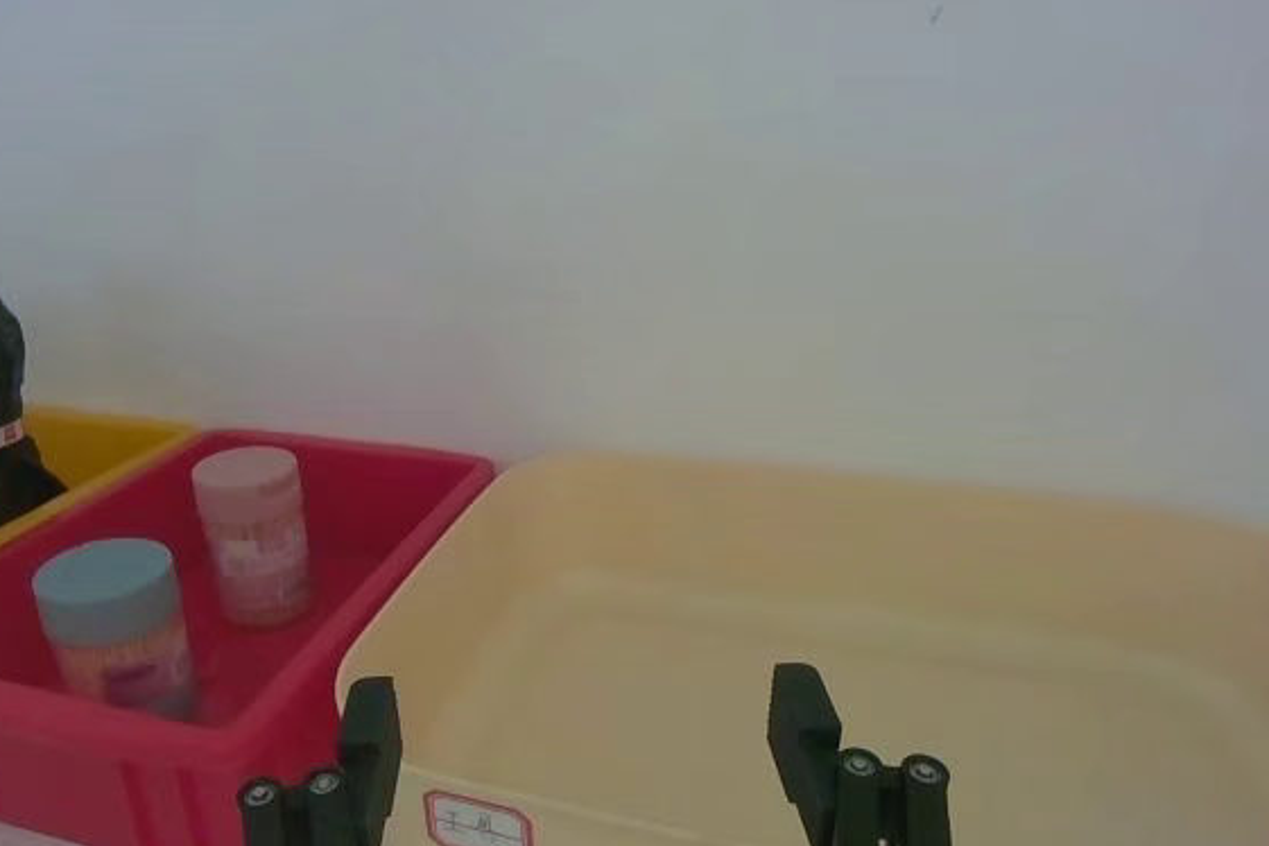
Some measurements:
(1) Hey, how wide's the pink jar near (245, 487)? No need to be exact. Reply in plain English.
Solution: The real width of the pink jar near (245, 487) is roughly 4 centimetres.
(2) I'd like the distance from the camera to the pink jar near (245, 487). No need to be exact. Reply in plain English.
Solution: The pink jar near (245, 487) lies at roughly 41 centimetres from the camera.
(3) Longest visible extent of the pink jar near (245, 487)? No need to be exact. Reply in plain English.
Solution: The longest visible dimension of the pink jar near (245, 487) is 9 centimetres.
